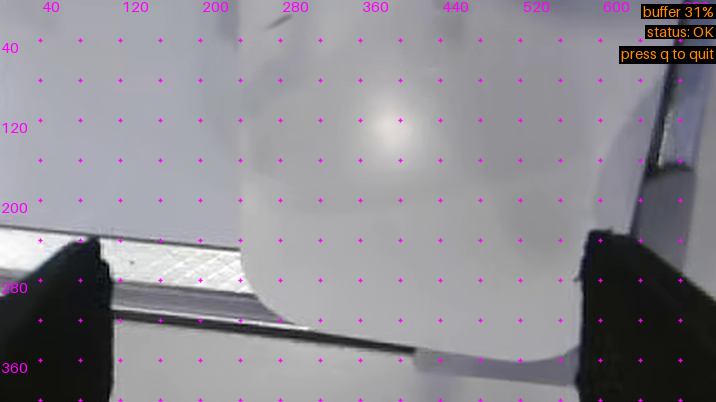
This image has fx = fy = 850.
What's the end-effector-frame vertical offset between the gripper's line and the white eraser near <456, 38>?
Up by 1.3 inches.

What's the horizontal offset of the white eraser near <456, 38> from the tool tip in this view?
Right by 0.7 inches.

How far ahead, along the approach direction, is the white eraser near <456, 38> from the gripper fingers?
0.6 inches.

